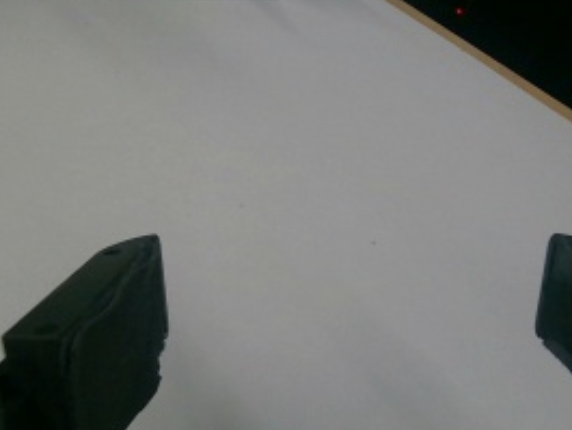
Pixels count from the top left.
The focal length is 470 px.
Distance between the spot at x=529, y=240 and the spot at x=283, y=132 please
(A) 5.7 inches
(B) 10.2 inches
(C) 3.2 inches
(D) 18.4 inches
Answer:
A
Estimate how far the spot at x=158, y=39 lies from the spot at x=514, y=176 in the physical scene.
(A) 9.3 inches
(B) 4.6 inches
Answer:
A
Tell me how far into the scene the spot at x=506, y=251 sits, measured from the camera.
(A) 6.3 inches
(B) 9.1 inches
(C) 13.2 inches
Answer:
B
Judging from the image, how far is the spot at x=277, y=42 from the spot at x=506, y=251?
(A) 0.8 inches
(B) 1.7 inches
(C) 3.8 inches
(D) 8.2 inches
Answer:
D
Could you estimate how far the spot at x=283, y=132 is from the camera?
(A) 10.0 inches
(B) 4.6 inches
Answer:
A
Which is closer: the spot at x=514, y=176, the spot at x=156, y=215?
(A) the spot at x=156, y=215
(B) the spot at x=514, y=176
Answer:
A
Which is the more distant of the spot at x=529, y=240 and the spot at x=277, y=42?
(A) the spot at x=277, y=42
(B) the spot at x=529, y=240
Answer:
A
